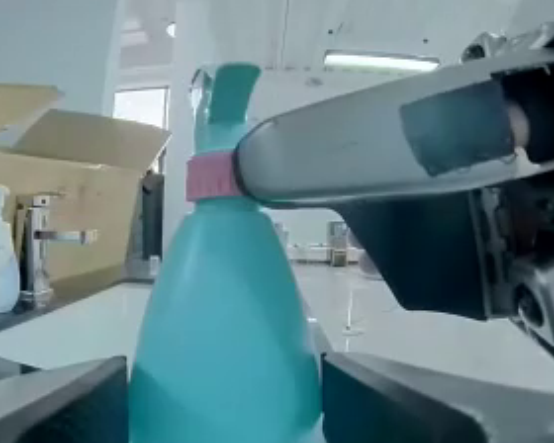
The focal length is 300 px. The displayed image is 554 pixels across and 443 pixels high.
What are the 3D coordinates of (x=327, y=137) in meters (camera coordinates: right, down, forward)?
(0.014, -0.022, 0.079)

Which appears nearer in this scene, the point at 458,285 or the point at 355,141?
the point at 355,141

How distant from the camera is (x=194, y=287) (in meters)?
0.078

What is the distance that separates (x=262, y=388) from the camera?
7.5 centimetres

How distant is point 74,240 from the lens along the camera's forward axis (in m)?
0.384

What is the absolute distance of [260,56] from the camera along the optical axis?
3106 mm

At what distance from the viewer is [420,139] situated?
72 mm

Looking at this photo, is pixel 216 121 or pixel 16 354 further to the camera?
pixel 16 354

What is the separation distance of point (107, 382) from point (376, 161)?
0.303ft

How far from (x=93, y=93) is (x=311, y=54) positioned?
9.012ft

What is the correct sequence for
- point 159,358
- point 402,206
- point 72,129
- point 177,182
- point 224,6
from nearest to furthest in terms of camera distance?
point 159,358
point 402,206
point 72,129
point 177,182
point 224,6

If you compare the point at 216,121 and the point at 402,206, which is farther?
the point at 402,206

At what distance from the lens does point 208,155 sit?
0.088 meters

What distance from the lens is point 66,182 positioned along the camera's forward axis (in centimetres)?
48.9

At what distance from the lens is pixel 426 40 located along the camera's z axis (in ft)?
8.885

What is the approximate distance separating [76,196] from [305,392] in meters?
0.618

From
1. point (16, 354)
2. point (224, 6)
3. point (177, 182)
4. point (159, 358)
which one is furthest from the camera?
point (224, 6)

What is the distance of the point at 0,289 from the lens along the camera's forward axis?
0.277m

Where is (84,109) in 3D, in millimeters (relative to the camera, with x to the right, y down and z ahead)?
(-735, -442, 960)

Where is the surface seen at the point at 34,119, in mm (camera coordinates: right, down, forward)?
(-931, -406, 891)

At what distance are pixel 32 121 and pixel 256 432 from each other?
131.7 centimetres

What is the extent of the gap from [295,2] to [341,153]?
2856mm

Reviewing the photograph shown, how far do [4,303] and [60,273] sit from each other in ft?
0.829
